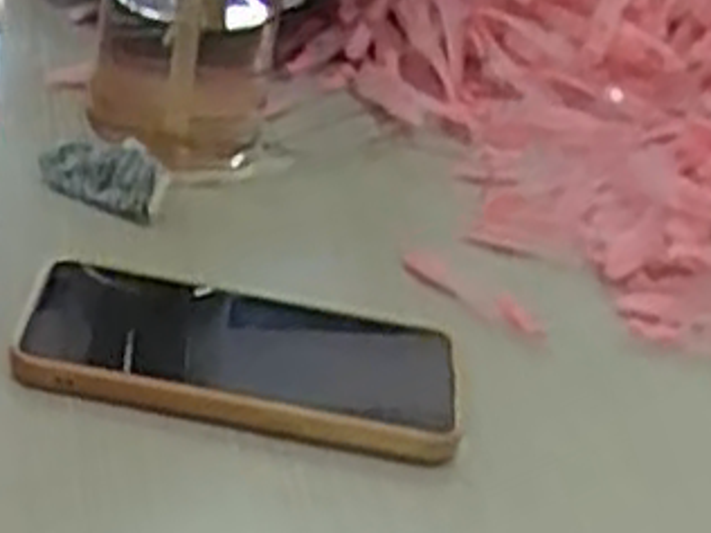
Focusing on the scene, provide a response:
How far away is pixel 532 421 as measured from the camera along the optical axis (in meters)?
0.57

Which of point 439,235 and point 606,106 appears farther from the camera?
point 606,106

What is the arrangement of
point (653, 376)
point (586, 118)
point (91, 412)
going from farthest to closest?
point (586, 118) → point (653, 376) → point (91, 412)

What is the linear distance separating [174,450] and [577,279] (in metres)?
0.22

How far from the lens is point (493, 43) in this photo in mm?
833

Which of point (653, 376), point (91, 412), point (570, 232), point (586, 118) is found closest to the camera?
point (91, 412)

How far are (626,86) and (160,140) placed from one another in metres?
0.26

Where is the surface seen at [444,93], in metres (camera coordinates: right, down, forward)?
(0.046, -0.089, 0.796)

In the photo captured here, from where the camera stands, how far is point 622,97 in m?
0.81

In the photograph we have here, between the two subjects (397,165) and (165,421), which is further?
(397,165)

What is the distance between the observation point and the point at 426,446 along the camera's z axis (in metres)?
0.54

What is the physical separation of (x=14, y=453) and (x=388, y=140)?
296 millimetres

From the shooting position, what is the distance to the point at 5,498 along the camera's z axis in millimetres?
515

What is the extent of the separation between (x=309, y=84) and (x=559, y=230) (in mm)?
168

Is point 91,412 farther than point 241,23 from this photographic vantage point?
No

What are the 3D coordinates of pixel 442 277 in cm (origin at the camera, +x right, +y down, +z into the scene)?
(3.5, 0.4, 63.8)

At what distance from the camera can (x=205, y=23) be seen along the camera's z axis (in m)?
0.66

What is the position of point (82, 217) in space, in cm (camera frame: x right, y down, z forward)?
(-11.2, -2.0, 62.6)

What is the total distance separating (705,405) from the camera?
615 mm

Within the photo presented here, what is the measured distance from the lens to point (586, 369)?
24.25 inches

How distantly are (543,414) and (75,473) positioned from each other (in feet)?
0.57

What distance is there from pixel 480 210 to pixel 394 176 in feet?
0.15

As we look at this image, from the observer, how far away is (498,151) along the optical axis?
2.493 ft
